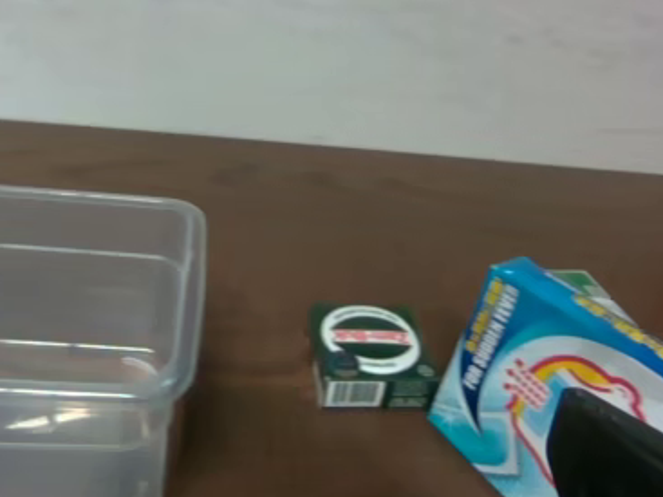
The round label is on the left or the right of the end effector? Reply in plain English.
My answer: right.
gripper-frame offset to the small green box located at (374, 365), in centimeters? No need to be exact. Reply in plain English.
You'd move 6cm right, 13cm down and 18cm forward.
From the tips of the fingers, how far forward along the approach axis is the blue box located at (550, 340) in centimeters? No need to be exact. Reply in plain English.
Roughly 14cm ahead of the tips.
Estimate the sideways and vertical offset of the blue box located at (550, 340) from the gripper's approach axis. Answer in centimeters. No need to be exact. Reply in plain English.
It's 13cm right and 8cm down.
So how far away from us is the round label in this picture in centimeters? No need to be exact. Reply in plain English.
34cm or so.
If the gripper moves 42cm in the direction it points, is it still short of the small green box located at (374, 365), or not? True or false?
false
